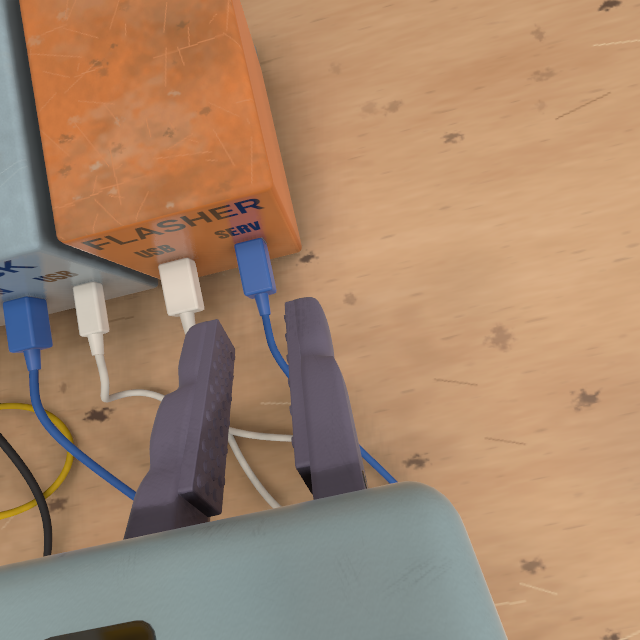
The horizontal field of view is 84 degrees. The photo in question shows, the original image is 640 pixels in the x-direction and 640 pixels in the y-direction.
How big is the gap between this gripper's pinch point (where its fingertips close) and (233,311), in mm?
98

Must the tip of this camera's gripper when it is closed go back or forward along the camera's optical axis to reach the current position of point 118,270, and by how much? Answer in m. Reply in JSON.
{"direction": "forward", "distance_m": 0.055}

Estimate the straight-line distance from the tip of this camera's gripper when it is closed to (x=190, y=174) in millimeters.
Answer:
63

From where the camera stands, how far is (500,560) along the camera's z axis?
185 mm

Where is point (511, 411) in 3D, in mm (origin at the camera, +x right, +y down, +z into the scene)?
(103, 49, 191)

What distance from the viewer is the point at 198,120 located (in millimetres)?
127

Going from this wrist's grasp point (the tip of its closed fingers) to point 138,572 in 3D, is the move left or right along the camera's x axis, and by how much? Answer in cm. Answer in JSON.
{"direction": "left", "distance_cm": 1.6}

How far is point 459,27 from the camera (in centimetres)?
21.1

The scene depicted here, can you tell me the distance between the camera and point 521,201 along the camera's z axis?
200mm

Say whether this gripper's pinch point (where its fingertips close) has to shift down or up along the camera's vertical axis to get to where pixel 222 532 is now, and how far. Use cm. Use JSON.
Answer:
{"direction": "down", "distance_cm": 3.3}

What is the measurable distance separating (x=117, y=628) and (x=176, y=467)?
3.3 cm

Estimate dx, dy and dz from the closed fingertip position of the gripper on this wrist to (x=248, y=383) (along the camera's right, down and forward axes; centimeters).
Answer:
(-3.1, 3.7, 8.5)

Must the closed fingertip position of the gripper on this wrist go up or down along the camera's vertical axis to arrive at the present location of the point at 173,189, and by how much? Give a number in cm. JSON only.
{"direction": "up", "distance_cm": 4.6}

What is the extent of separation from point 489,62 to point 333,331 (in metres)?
0.183

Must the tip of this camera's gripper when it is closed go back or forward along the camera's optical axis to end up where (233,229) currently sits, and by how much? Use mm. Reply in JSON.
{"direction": "forward", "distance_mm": 33}

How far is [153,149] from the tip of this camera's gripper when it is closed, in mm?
79

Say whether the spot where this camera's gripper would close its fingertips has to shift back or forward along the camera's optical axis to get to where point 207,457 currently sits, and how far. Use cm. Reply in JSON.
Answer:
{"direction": "back", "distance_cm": 3.4}

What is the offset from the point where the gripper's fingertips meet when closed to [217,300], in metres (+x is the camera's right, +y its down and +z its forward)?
(-0.050, -0.011, 0.090)

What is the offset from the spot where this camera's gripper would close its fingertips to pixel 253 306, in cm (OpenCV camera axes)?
(-2.8, -0.8, 8.8)

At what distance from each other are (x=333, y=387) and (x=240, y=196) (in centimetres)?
7.9
